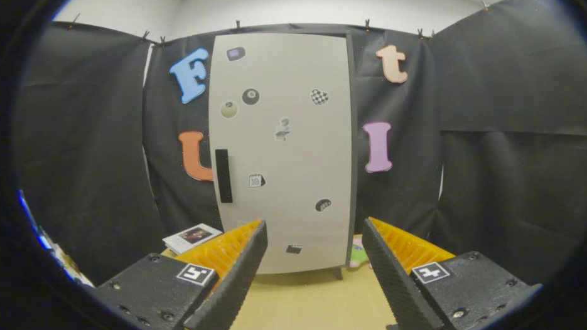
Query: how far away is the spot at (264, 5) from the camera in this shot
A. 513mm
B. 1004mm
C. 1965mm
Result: B. 1004mm
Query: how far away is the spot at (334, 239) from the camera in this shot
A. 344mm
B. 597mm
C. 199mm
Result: B. 597mm
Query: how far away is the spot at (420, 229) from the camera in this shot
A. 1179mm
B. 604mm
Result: A. 1179mm
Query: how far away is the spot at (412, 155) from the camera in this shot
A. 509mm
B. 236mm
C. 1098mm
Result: C. 1098mm
